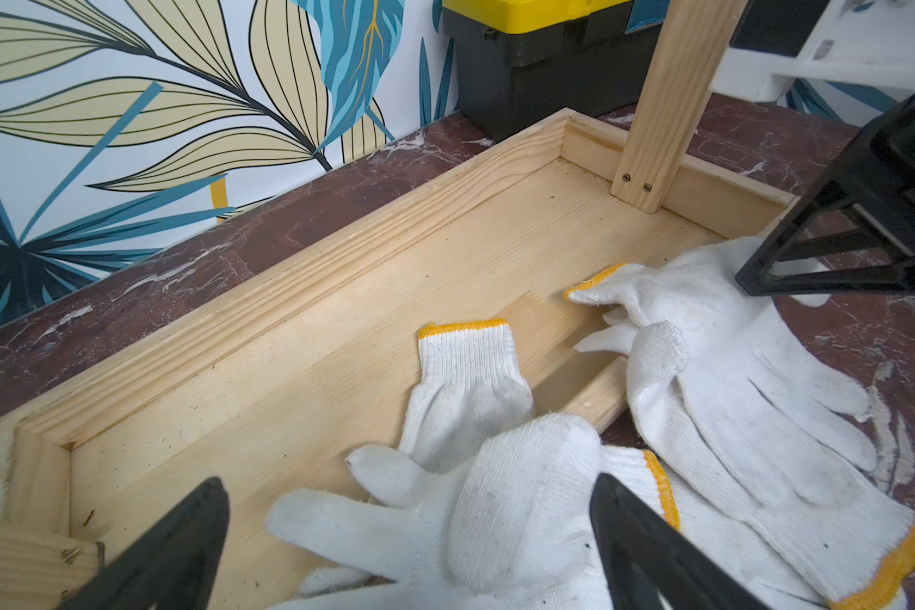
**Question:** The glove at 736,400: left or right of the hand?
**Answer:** right

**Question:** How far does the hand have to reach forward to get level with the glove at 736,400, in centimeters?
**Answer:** 11.2

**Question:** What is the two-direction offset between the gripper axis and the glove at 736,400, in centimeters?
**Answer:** 20.8 to the right, 7.9 down

